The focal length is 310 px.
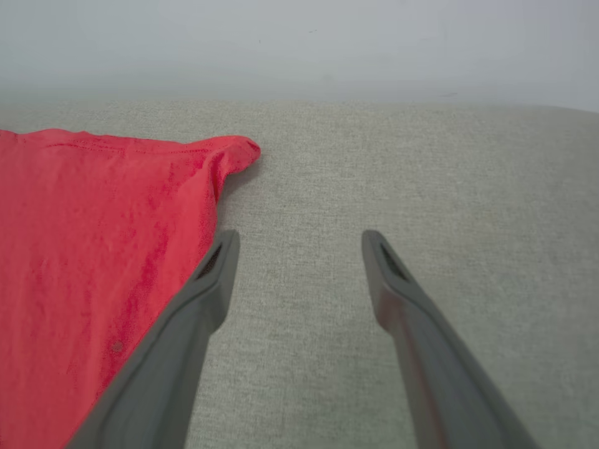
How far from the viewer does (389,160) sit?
0.793 feet

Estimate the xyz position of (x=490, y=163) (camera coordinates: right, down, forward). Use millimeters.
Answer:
(150, -48, 238)

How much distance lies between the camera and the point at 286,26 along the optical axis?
1.224ft

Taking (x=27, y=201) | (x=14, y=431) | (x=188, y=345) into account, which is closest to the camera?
(x=188, y=345)

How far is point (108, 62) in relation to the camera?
43.8 cm

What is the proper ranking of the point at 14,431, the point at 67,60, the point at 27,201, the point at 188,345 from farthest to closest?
the point at 67,60 > the point at 27,201 > the point at 14,431 > the point at 188,345

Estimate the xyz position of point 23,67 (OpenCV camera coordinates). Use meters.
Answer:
(-0.441, -0.251, 0.457)

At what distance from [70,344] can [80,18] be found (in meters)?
0.438

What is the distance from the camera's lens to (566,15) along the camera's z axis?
32.6 centimetres

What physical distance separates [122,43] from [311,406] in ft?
1.645

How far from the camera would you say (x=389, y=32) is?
36.7 centimetres

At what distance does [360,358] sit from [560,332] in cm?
11.6

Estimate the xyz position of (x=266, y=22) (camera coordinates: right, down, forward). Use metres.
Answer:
(-0.041, -0.252, 0.372)

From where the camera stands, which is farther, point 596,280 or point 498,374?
point 596,280

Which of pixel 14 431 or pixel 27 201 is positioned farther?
pixel 27 201

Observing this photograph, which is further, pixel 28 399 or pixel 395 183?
pixel 395 183

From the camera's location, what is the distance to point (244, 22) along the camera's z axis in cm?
37.4

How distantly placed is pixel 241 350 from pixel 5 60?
0.611 meters

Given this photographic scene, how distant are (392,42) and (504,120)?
186 millimetres

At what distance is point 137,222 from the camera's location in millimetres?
212

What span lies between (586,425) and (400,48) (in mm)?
404

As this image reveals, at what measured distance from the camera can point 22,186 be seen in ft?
0.783

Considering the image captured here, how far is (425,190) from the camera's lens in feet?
0.733
